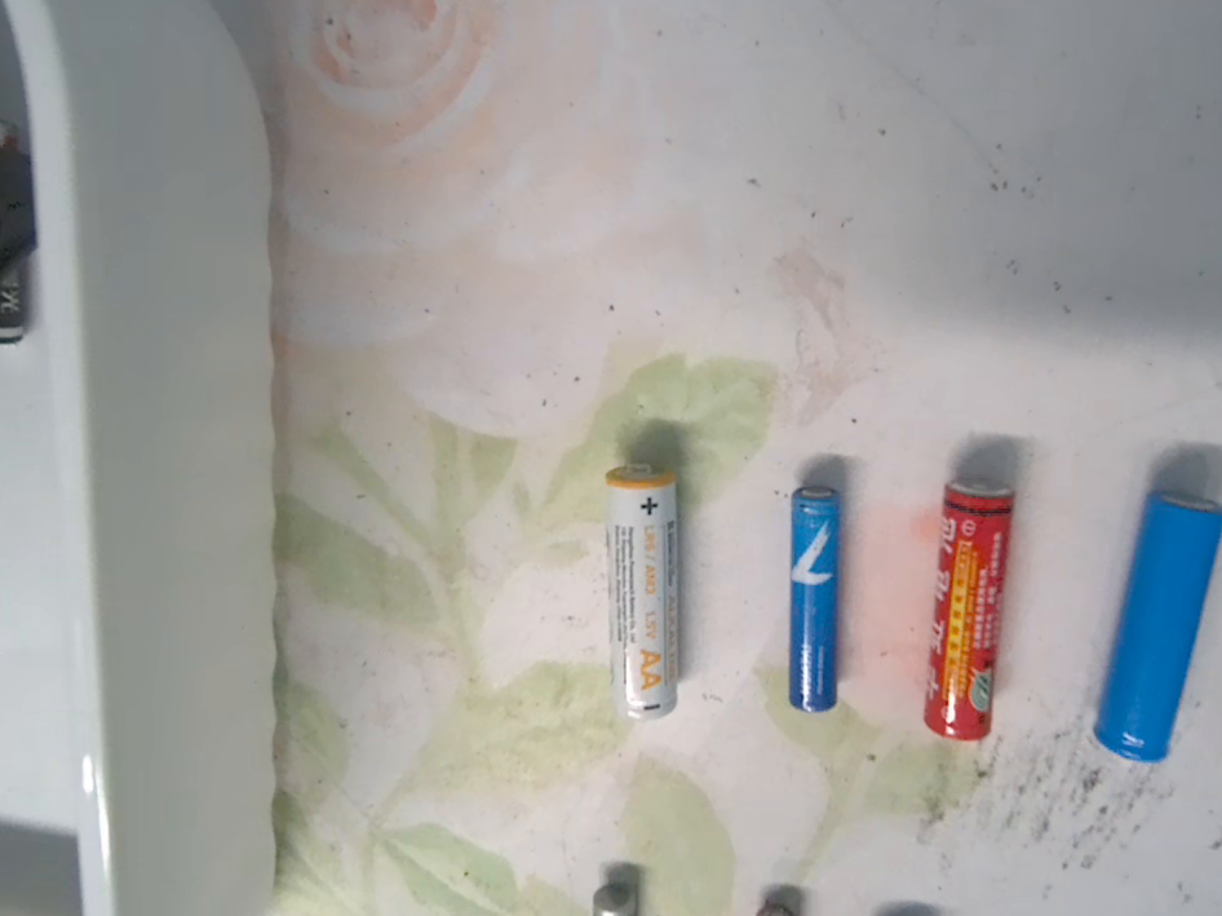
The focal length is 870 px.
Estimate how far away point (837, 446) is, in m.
0.178
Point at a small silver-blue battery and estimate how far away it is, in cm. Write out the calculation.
Position in the image: (818, 501)
Edges: (812, 711), (816, 486)
Span in pixels = √((816 − 812)² + (711 − 486)²) = 225 px
Actual span ≈ 4.4 cm
Distance from the camera = focal length × actual span ÷ span in pixels = 870 × 4.4 ÷ 225 = 17.0 cm
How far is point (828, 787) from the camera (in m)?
0.194
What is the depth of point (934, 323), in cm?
17.1
